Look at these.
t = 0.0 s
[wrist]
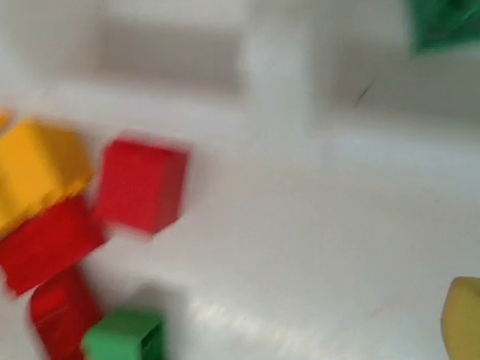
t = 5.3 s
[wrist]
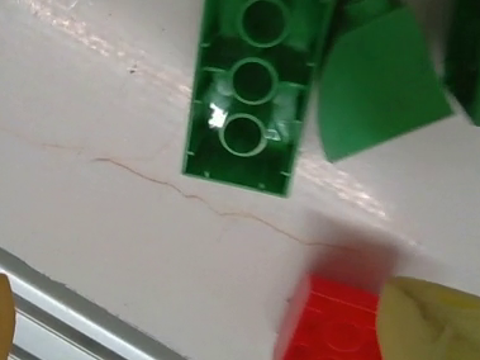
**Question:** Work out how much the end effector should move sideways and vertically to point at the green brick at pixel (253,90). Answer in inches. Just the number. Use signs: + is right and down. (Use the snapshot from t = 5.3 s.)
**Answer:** +0.6, -0.7

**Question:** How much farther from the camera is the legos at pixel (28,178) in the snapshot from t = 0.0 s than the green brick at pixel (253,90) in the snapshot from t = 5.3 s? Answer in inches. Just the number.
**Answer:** 4.6

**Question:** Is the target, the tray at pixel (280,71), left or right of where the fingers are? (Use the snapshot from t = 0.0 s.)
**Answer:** right

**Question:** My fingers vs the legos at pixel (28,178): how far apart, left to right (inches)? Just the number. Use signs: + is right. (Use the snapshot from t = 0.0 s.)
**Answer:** -3.3

